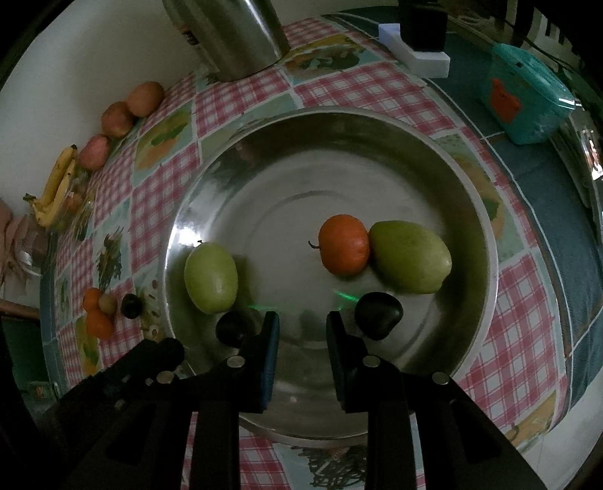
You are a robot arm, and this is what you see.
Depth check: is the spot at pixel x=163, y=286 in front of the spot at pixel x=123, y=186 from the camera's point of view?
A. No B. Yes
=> B
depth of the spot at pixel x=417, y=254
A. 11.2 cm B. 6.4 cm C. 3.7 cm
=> A
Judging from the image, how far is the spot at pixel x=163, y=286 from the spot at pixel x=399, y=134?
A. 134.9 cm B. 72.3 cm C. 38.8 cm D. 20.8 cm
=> D
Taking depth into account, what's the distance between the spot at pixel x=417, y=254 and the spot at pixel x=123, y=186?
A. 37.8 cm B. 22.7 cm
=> A
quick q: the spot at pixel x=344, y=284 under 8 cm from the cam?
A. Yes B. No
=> B
